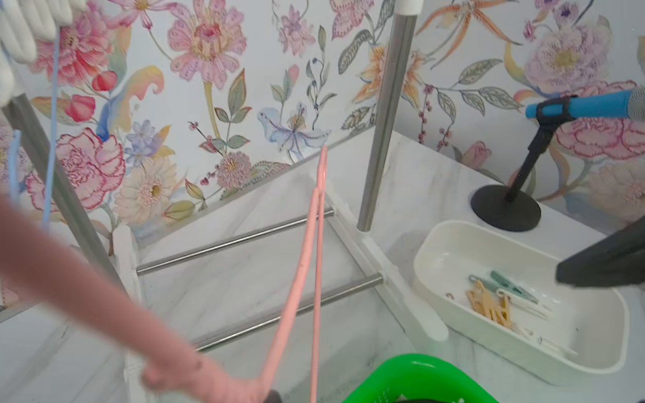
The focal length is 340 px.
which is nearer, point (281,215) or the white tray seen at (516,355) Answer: the white tray seen at (516,355)
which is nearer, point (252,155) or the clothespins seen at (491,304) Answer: the clothespins seen at (491,304)
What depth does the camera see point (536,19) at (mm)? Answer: 714 mm
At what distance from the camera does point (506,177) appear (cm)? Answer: 85.9 cm
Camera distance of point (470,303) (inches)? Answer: 22.5 in
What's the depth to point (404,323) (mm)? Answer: 521 mm
